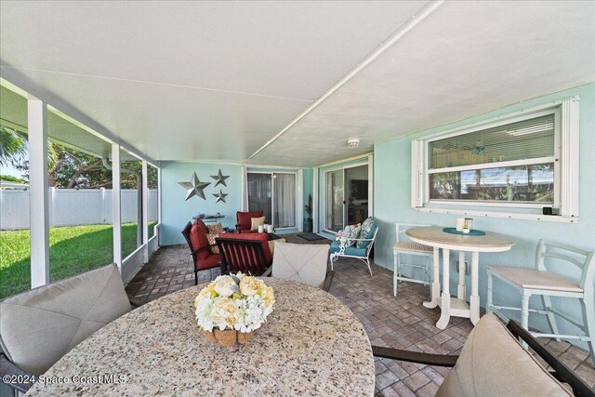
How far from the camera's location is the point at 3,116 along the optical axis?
6.62ft

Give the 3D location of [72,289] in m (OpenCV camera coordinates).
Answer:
(-1.24, 0.50, 1.18)

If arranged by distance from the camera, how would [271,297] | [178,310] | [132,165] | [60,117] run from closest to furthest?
[271,297] → [178,310] → [60,117] → [132,165]

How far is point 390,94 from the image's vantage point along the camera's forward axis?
2018mm

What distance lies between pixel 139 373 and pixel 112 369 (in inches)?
4.5

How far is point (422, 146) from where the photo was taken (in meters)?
3.32

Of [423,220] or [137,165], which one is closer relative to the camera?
[423,220]

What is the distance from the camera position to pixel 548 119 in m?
2.19

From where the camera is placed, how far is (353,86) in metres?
1.85

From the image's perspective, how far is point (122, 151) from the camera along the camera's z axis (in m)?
3.76

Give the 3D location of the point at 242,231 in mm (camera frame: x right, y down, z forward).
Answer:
(-1378, 810, 5336)

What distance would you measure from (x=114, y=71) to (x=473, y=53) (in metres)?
2.45

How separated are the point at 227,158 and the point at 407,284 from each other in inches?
189

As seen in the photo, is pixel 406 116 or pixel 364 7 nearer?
pixel 364 7

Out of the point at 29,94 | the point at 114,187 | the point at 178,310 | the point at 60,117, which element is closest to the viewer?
the point at 178,310

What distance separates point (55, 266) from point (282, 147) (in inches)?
144

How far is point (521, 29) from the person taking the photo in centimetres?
122

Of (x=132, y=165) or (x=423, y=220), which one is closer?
(x=423, y=220)

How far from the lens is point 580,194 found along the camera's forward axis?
194 centimetres

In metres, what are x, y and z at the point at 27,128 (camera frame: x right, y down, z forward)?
(-2.20, -0.57, 1.75)

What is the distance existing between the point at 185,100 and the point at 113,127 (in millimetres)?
1534

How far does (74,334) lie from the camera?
1.10 m

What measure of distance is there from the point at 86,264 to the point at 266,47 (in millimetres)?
4409
